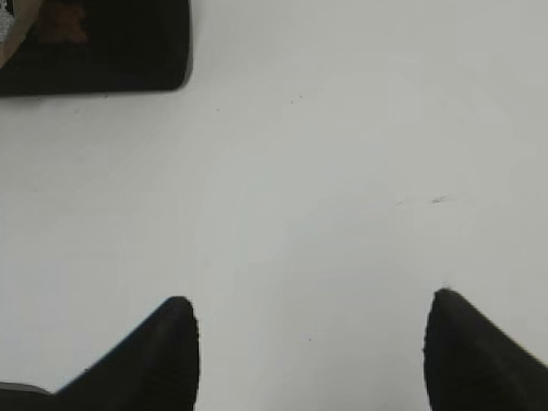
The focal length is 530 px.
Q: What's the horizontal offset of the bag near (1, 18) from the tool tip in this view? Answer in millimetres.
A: left 218
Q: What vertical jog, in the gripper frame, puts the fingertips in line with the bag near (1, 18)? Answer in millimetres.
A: up 48
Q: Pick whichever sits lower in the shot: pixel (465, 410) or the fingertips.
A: Pixel (465, 410).
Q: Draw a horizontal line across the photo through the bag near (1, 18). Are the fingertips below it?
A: Yes.
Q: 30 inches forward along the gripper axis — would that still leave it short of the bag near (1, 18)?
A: No.
